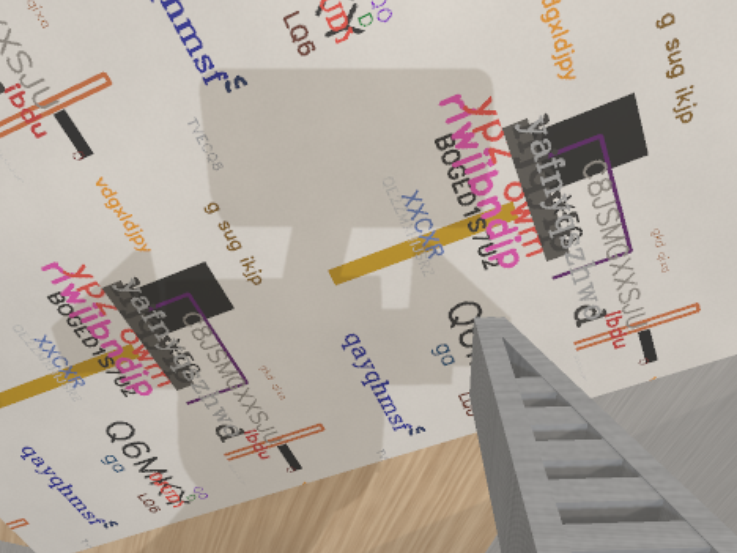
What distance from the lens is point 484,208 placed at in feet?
0.581

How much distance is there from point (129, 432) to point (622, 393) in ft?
0.518

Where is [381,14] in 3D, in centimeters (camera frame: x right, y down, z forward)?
(0.3, -5.9, 15.5)

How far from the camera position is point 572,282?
0.613 feet

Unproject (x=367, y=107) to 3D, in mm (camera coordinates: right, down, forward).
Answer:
(0, -41, 165)

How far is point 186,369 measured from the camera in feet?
0.676

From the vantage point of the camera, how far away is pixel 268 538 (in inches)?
9.56

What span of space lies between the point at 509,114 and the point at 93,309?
12.8 centimetres

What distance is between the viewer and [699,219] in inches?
6.95

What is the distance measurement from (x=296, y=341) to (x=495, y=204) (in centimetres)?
7.0

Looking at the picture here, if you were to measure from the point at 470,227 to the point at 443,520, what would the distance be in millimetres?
114

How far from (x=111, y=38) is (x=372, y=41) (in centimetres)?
6.1

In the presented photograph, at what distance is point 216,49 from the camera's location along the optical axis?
0.160 meters

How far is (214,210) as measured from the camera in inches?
7.08

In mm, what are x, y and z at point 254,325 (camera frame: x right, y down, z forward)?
(-33, 14, 197)

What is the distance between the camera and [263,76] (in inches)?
6.40

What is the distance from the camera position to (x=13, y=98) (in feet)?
0.549
